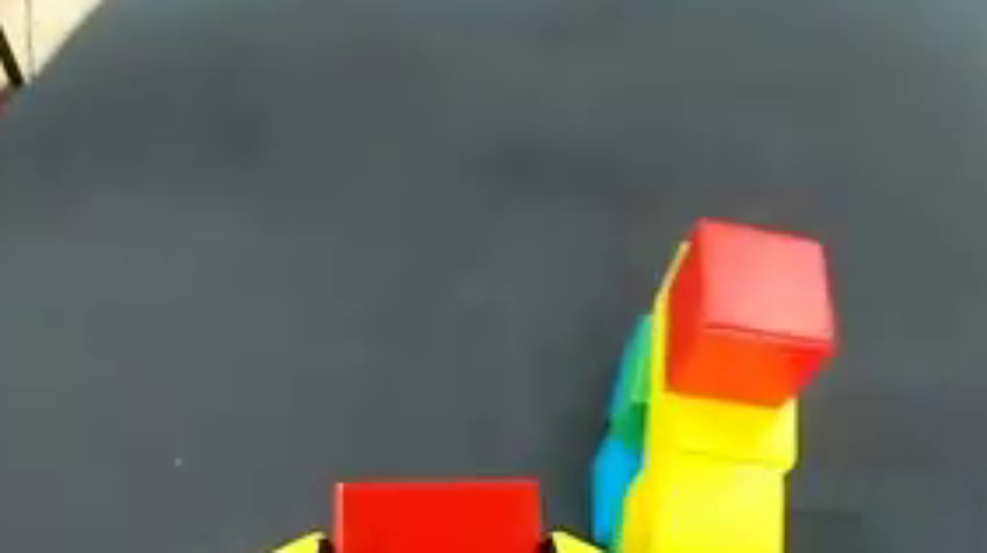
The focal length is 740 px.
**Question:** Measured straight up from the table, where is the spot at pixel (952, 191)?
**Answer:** It's 0.0 cm up.

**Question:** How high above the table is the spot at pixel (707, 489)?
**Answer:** Its height is 8.8 cm.

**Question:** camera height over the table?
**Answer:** The camera is at 23.3 cm.

